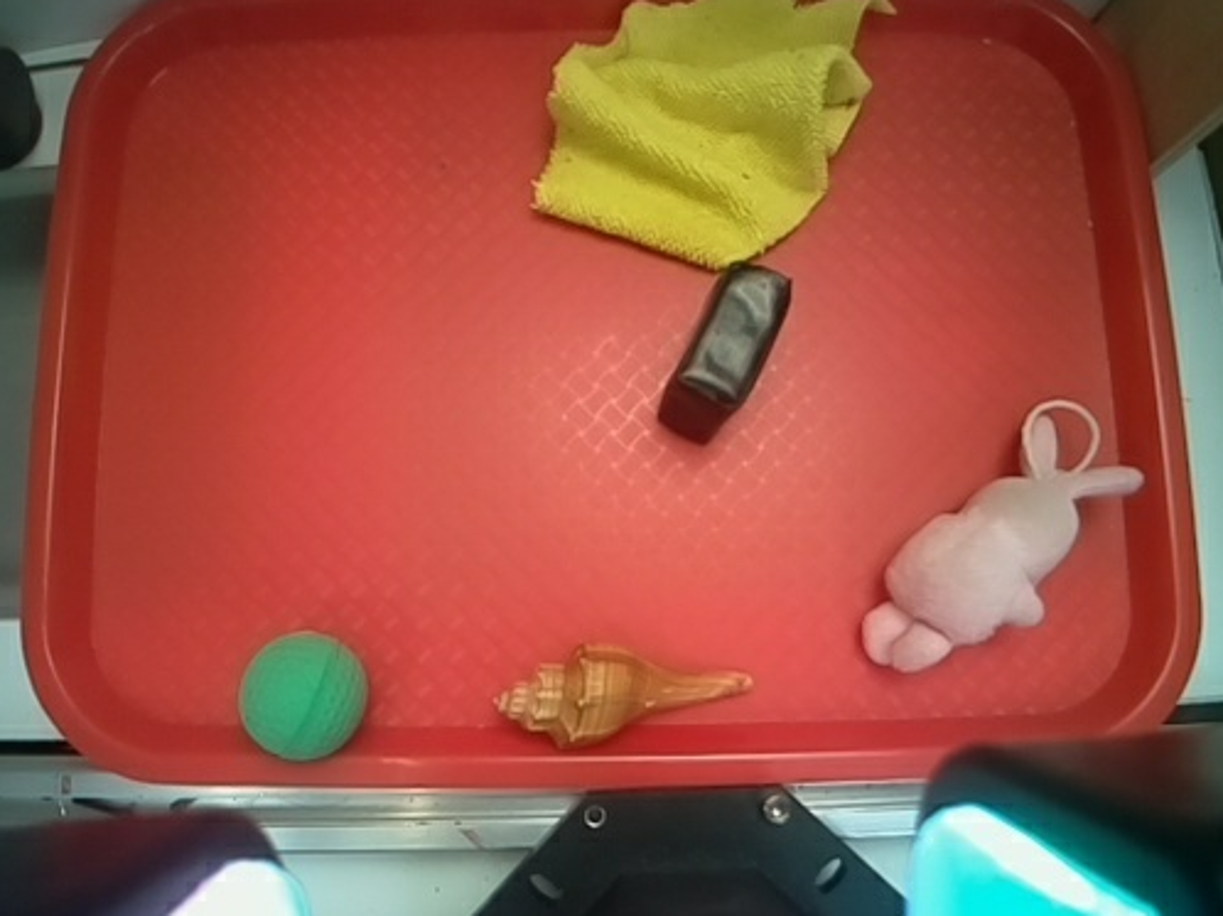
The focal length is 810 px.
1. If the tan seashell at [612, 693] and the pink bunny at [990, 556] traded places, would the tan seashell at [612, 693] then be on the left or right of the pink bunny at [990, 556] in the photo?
right
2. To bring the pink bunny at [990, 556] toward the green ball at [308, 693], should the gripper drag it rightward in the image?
no
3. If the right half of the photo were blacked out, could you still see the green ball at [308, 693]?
yes
